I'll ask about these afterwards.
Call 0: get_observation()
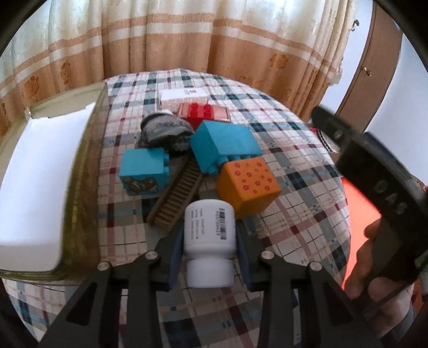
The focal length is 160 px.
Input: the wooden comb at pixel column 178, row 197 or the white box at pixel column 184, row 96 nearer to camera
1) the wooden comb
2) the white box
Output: 1
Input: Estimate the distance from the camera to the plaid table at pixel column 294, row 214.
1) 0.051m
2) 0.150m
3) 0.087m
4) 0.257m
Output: 2
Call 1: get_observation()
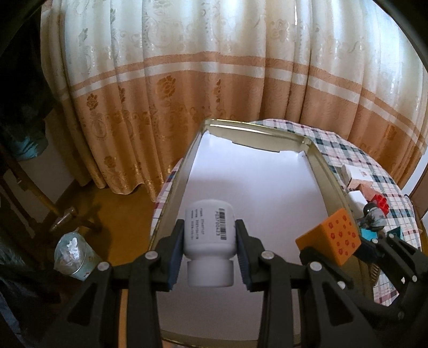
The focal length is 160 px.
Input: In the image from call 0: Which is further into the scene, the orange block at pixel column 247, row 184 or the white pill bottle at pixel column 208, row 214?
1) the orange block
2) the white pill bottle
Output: 1
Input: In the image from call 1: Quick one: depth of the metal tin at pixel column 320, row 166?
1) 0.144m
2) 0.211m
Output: 2
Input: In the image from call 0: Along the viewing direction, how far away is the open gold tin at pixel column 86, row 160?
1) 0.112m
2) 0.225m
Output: 1
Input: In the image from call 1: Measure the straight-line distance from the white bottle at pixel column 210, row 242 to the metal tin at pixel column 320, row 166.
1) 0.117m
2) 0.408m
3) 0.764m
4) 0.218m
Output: 4
